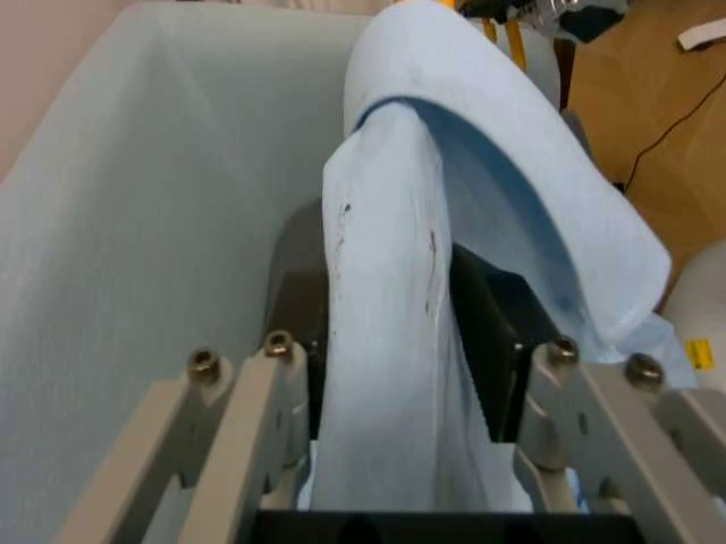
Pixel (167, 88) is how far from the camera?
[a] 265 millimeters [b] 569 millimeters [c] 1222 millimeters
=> b
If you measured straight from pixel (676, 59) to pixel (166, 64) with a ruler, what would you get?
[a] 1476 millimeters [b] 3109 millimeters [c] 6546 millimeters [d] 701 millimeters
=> a
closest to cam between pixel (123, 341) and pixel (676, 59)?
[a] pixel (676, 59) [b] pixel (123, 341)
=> b
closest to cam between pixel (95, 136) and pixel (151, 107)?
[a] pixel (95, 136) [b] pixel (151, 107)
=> a
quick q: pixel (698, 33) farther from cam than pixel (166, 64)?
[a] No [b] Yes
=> b
